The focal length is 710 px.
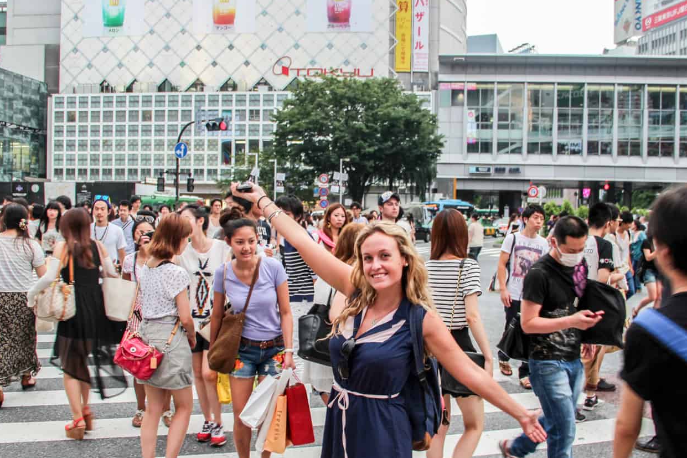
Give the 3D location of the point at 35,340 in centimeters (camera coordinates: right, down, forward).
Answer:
(-292, 106, 677)

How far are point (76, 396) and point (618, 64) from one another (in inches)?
2216

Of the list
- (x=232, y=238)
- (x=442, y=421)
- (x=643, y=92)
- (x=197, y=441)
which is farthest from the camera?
(x=643, y=92)

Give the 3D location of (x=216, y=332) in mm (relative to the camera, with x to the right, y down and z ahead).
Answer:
(-856, 696, 4807)

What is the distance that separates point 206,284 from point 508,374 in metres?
3.77

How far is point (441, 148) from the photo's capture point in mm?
40914

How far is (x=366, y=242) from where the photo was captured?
9.54 feet

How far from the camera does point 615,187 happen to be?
57.4 m

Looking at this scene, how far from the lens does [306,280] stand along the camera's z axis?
295 inches

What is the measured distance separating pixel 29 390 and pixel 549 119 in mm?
53385

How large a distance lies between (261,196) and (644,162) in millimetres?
57170

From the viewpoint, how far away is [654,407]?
2151 millimetres

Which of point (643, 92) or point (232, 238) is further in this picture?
point (643, 92)

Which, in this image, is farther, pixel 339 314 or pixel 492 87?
pixel 492 87

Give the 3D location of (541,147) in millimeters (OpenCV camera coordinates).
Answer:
(15560, -6423, 55898)

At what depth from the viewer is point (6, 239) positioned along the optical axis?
6.51m

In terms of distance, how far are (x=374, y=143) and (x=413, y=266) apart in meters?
35.8

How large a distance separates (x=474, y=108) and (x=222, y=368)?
54174mm

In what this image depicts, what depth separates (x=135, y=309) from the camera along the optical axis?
16.3ft

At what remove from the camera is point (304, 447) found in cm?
564

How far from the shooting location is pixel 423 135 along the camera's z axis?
128ft

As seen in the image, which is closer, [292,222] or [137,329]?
[292,222]

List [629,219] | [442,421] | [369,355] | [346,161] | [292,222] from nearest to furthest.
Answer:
[369,355], [292,222], [442,421], [629,219], [346,161]
